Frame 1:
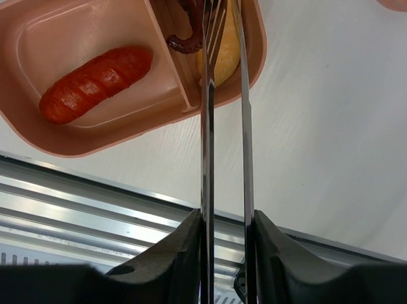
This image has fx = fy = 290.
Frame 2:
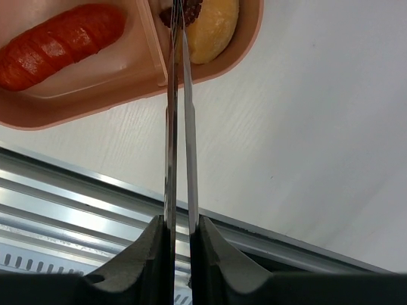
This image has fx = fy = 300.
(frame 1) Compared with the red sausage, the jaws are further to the right in the image.
